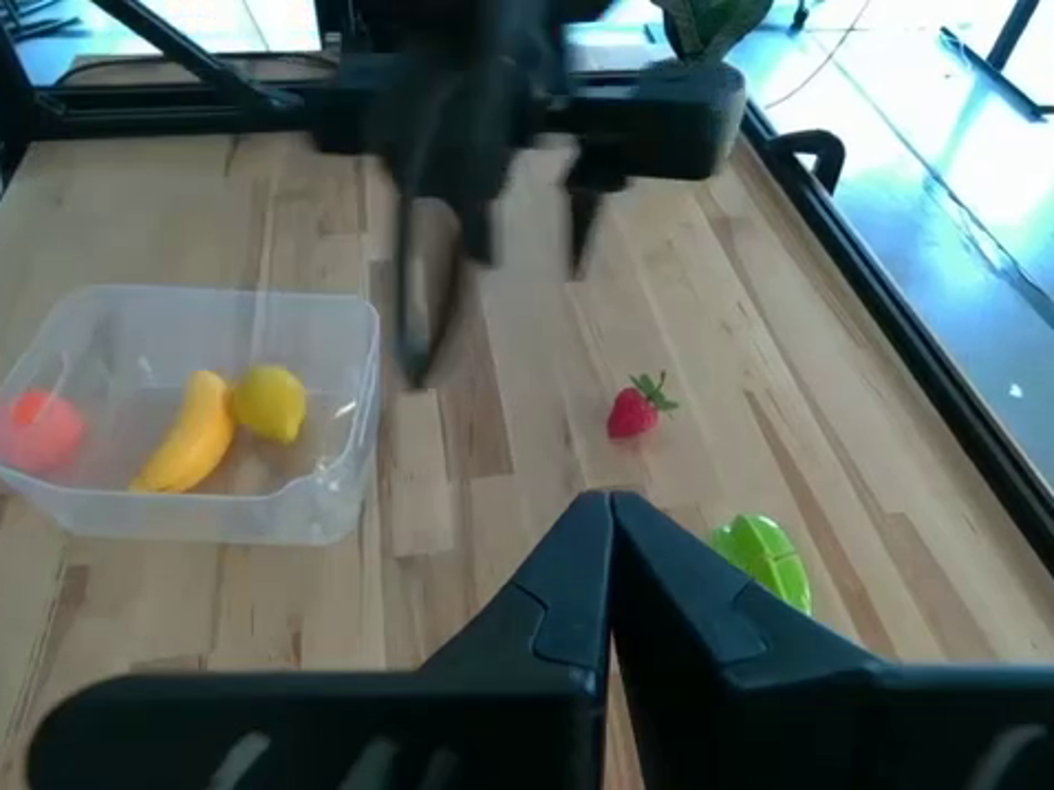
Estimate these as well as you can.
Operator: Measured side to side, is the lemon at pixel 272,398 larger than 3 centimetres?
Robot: Yes
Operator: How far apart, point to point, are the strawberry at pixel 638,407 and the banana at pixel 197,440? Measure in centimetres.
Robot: Around 28.0 centimetres
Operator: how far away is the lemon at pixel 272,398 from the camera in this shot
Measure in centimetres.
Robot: Around 45.0 centimetres
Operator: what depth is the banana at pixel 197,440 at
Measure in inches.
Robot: Around 17.1 inches
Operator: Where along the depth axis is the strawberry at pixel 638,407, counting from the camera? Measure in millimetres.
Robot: Around 484 millimetres
